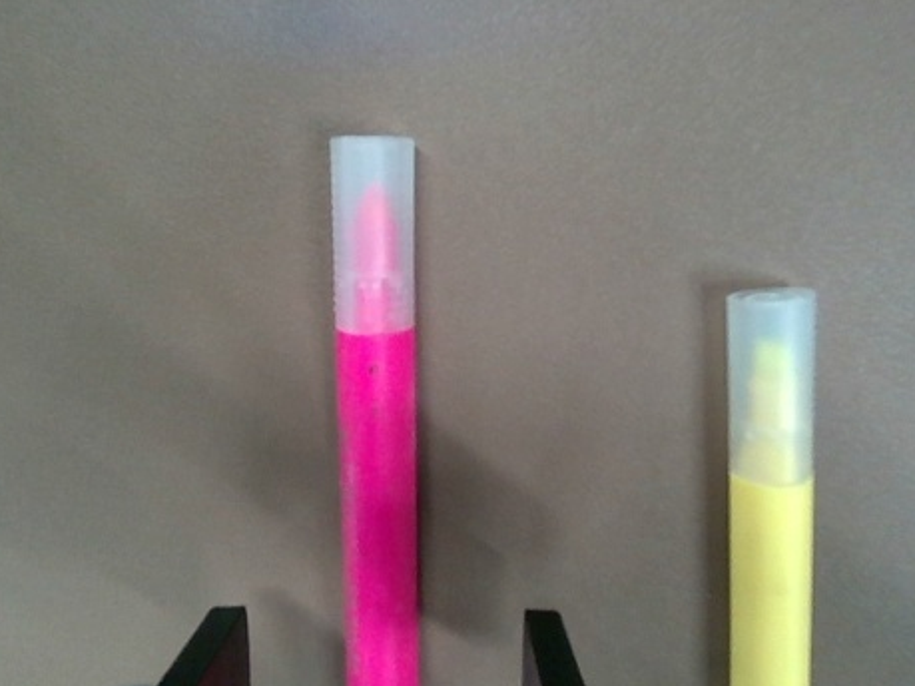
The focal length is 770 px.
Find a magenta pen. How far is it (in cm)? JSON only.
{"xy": [371, 168], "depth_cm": 13.9}
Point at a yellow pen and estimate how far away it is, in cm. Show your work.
Position in the image: (770, 322)
Opposite edges: (730, 517), (812, 517)
Apparent size = 812 - 730 = 82 px
True size ~ 1.5 cm
Depth = focal length * true size / apparent size = 770 * 1.5 / 82 = 14.1 cm
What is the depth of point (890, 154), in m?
0.137
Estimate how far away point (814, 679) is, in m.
0.165
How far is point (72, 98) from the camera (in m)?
0.148
